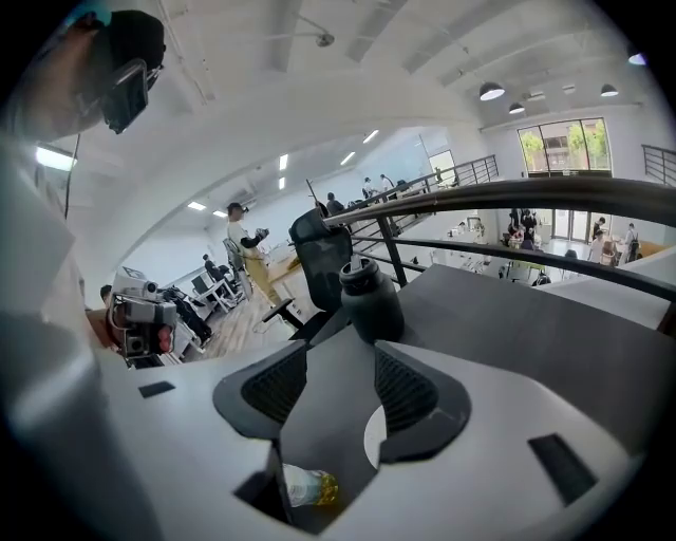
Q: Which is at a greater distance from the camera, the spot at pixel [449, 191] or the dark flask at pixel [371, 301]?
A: The spot at pixel [449, 191].
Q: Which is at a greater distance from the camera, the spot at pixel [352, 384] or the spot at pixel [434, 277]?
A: The spot at pixel [434, 277].
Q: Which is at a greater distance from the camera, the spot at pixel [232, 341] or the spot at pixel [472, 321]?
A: The spot at pixel [232, 341].
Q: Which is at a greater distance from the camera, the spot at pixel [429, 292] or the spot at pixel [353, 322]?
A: The spot at pixel [429, 292].
